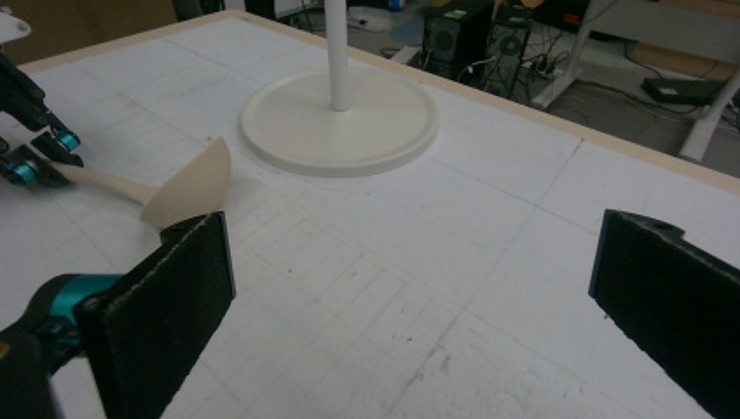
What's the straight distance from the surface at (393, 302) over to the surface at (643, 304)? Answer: Best guess: 0.181m.
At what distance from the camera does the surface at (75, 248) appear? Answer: Estimated at 0.277m.
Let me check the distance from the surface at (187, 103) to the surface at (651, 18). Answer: 2.002m
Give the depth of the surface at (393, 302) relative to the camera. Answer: Somewhere near 0.248m.
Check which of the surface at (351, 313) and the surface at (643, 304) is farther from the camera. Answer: The surface at (351, 313) is further away.
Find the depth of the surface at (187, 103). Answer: About 0.435m.
